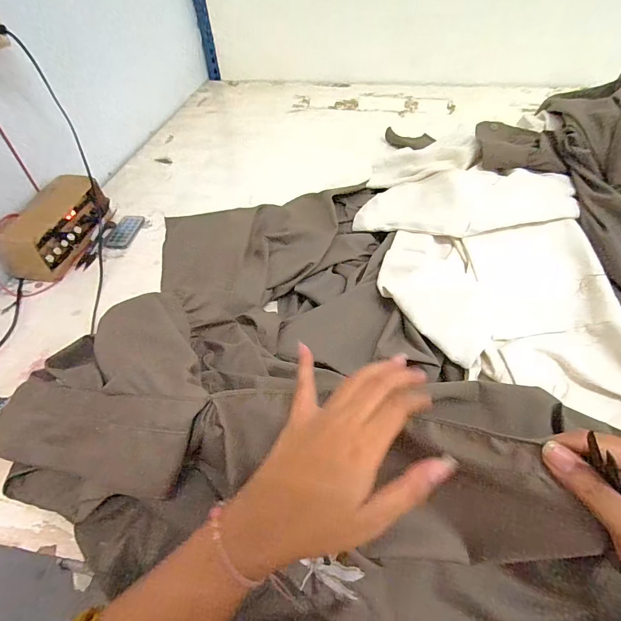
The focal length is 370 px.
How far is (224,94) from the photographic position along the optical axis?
1046mm

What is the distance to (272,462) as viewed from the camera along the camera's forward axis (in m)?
0.247

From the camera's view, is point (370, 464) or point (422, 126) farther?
point (422, 126)

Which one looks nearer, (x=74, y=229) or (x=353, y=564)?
(x=353, y=564)

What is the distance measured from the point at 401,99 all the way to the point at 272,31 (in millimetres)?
438

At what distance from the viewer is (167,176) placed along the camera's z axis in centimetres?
77.3

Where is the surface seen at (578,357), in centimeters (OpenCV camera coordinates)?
(30.4, 5.3, 42.2)

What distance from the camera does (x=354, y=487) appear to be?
226 mm

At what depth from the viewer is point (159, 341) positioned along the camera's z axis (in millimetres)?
353

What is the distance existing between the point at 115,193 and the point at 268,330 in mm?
516

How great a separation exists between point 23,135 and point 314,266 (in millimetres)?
496

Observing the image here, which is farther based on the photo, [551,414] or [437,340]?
[437,340]

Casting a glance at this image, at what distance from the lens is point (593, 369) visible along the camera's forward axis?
412mm

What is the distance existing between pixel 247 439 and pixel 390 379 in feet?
0.412

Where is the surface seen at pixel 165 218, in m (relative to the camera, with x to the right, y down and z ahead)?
(-0.259, -0.165, 0.664)

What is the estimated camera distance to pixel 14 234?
545 millimetres

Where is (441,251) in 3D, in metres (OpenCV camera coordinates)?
(0.161, -0.072, 0.458)

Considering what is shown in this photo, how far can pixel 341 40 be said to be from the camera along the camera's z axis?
1123mm

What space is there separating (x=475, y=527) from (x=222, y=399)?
212 mm

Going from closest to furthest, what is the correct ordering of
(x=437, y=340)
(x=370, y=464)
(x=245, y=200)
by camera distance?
1. (x=370, y=464)
2. (x=437, y=340)
3. (x=245, y=200)

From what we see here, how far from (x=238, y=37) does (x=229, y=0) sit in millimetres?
84

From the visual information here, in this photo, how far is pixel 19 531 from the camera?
35.6 cm

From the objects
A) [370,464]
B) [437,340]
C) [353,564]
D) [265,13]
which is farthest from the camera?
[265,13]
